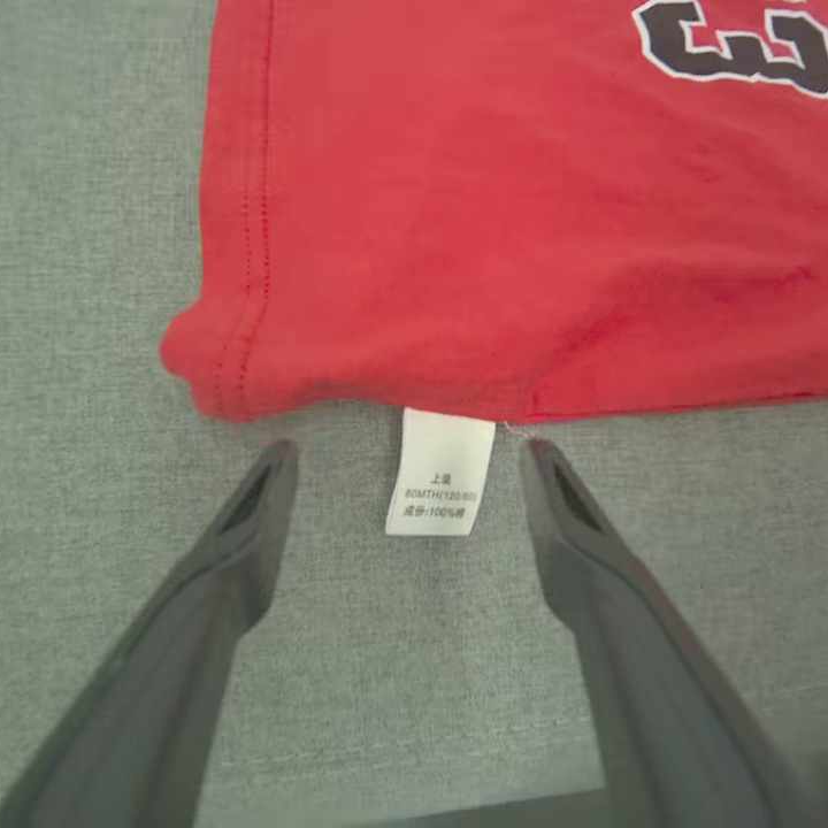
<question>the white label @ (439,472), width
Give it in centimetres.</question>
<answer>2.4 cm.</answer>
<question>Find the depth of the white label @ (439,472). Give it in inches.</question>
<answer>5.9 in.</answer>
